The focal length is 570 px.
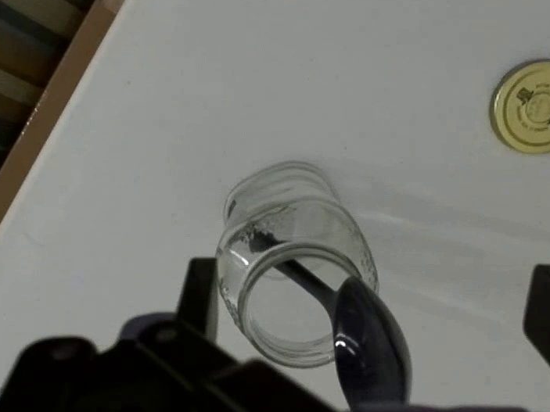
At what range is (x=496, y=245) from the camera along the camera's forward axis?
44.4 cm

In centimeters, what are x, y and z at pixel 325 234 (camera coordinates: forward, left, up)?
(28.7, -2.5, -1.4)

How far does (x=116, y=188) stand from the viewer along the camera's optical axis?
42.8 cm

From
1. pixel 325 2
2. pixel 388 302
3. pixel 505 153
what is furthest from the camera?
pixel 388 302

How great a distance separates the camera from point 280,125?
418mm

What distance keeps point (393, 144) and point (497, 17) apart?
11.1cm

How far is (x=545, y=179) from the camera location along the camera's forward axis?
43.2 centimetres

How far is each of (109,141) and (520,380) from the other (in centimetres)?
38.1

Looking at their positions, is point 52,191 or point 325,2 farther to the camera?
point 52,191

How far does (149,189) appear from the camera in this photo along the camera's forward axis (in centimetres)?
42.8

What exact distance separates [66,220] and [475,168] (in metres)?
0.31

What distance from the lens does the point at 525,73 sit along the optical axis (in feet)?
1.33

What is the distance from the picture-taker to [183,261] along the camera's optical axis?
443 millimetres

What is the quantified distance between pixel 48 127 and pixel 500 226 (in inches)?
13.90

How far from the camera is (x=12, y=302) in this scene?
17.70 inches

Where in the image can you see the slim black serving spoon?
[370,344]

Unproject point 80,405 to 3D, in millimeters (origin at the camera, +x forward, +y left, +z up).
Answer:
(94, 32, -33)
